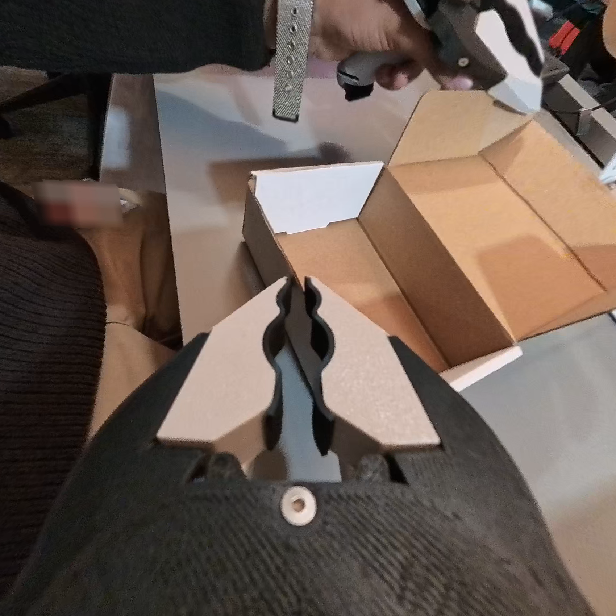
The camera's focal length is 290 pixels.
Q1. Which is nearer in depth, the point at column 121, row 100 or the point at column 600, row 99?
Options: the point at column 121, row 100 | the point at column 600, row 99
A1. the point at column 121, row 100

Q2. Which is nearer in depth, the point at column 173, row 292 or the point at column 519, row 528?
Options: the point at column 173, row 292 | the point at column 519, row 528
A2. the point at column 519, row 528

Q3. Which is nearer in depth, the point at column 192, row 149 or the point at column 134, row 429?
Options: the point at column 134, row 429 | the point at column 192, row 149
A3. the point at column 134, row 429

